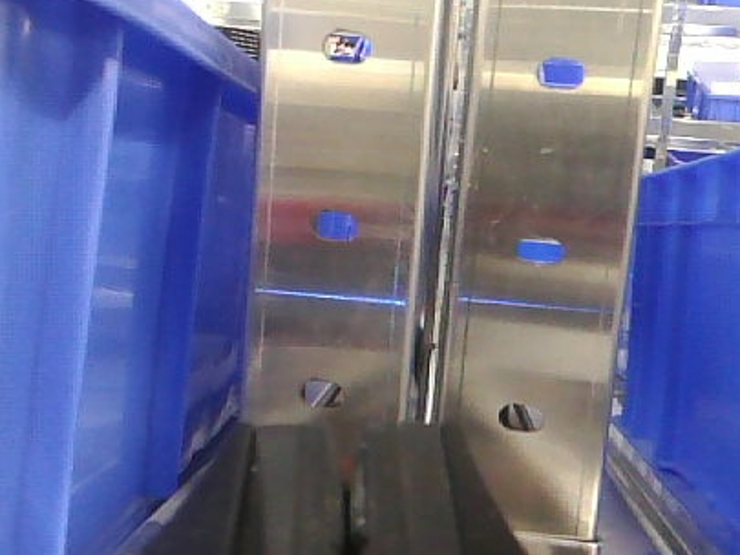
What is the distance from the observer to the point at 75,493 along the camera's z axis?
0.24 metres

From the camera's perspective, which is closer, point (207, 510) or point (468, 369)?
point (207, 510)

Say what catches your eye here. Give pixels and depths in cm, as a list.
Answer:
- steel rack post (475,141): 25.6 cm

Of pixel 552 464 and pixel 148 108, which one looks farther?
pixel 552 464

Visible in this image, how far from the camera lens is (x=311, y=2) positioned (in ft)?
0.80

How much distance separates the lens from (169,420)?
0.30 metres

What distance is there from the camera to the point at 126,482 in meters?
0.28

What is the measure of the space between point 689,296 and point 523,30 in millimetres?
162

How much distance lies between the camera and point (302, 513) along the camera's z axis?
3.71 inches

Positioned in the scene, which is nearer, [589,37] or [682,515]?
[589,37]

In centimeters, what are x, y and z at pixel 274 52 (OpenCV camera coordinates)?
(-2.5, -6.1, 23.9)

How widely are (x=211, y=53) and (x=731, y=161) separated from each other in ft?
0.56

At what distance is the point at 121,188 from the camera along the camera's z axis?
0.787 feet

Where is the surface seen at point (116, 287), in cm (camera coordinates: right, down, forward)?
(-6.9, 0.3, 24.7)

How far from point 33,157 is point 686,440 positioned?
28.2 cm

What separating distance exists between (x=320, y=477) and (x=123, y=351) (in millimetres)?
175

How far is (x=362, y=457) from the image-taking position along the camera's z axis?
10.4 cm

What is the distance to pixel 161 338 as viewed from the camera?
0.966ft
